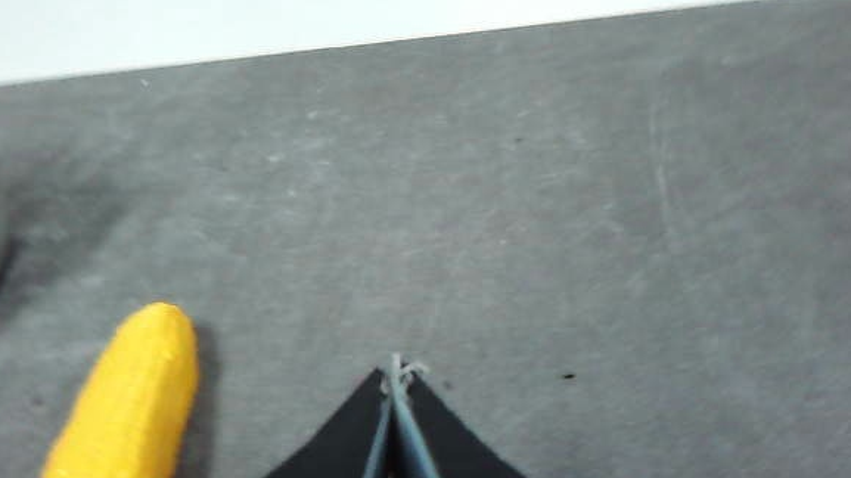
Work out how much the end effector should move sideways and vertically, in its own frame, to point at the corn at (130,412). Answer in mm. left: 104 mm and down: 78 mm
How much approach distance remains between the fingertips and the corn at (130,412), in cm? 10.4 cm
